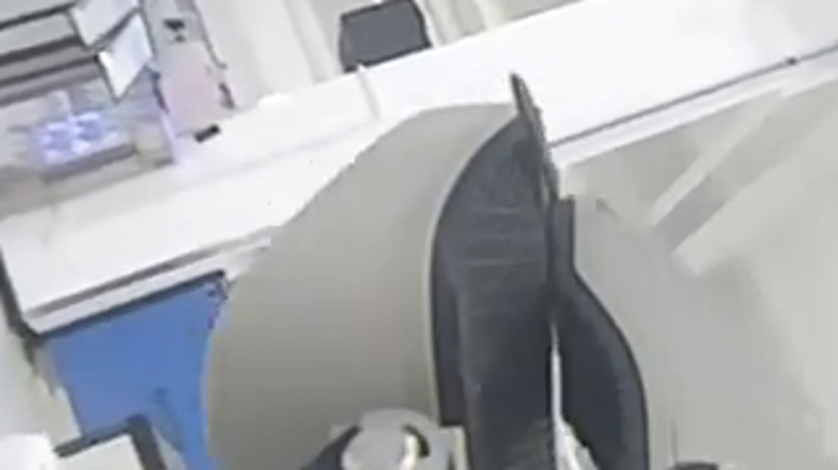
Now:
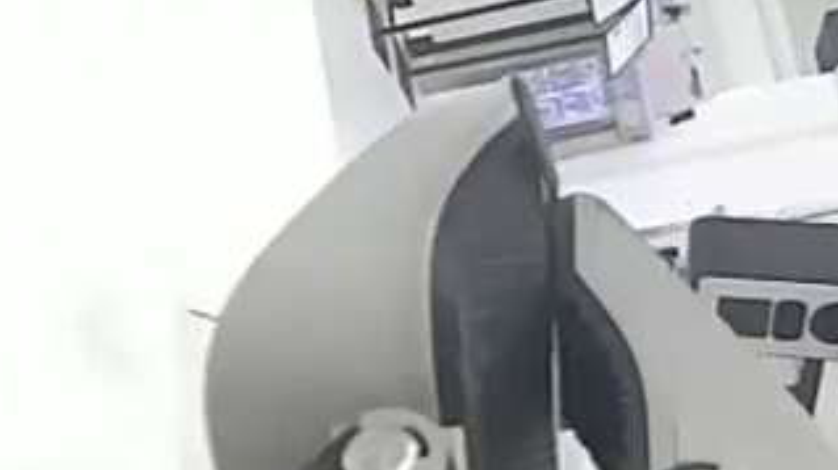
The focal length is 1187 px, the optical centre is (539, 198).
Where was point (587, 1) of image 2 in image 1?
[69, 23]
